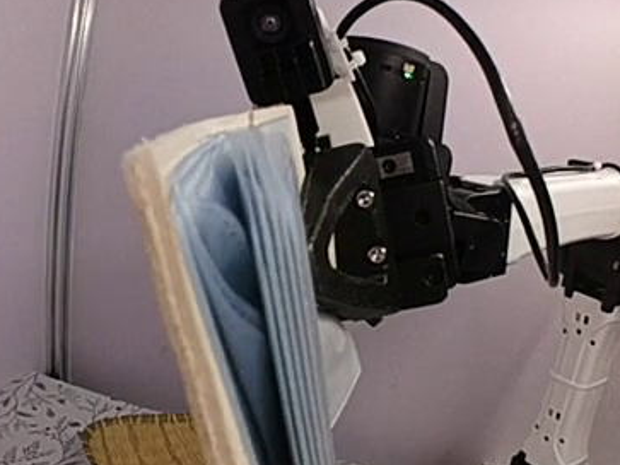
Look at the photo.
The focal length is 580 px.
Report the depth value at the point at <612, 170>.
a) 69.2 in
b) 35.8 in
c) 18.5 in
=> c) 18.5 in
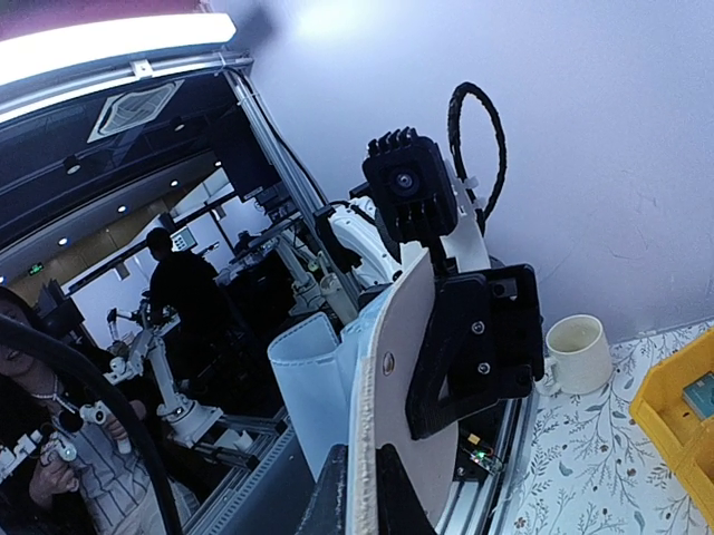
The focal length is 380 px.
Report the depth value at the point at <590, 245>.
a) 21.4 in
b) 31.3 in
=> a) 21.4 in
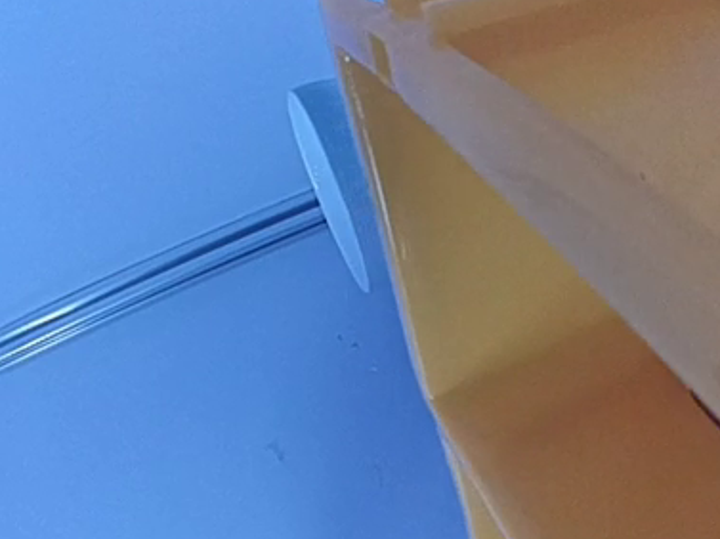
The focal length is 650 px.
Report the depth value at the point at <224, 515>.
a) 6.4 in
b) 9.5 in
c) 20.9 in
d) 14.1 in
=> c) 20.9 in
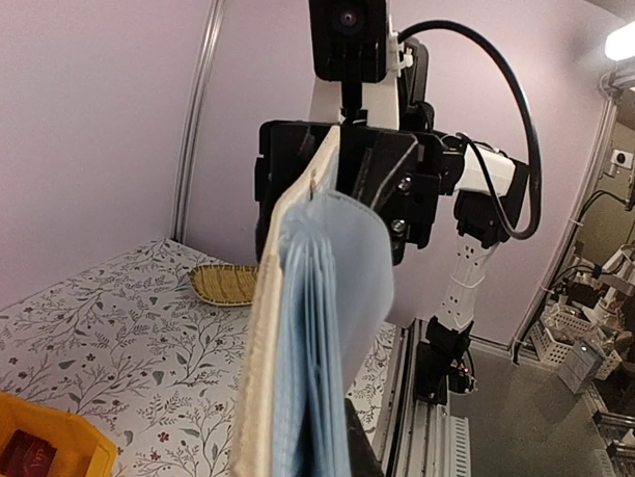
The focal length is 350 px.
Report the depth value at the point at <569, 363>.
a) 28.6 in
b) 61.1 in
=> a) 28.6 in
